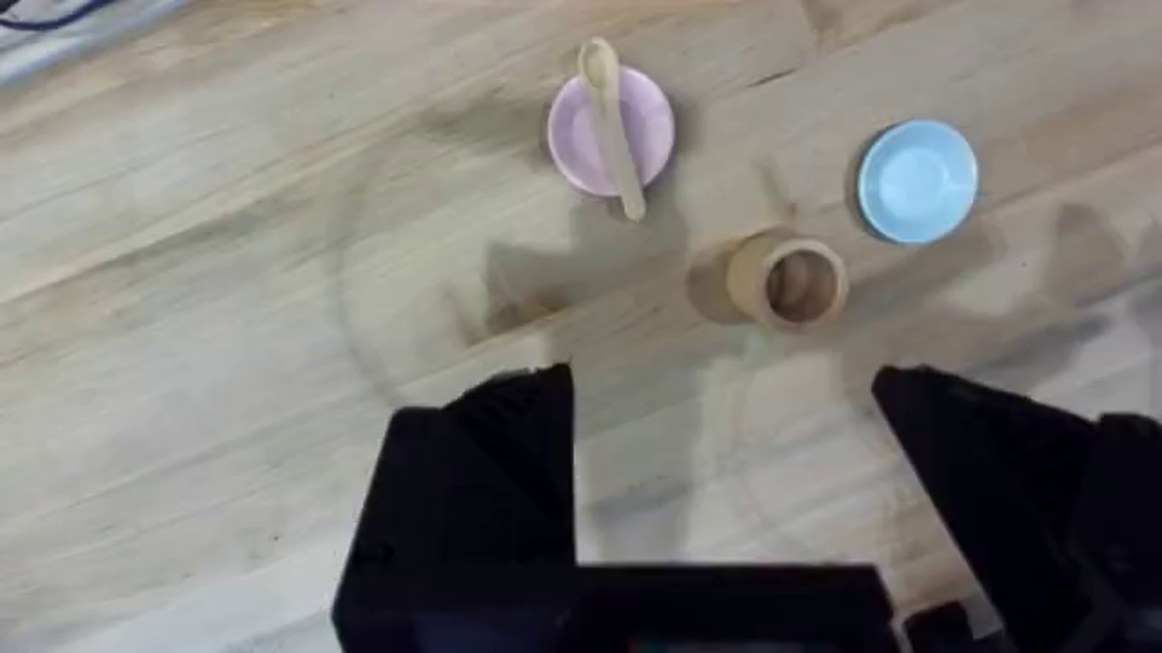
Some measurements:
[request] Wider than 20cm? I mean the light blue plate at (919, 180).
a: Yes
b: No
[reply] b
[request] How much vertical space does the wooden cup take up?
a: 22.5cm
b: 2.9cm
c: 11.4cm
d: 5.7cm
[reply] d
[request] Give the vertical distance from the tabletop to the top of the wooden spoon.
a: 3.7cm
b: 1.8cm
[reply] b
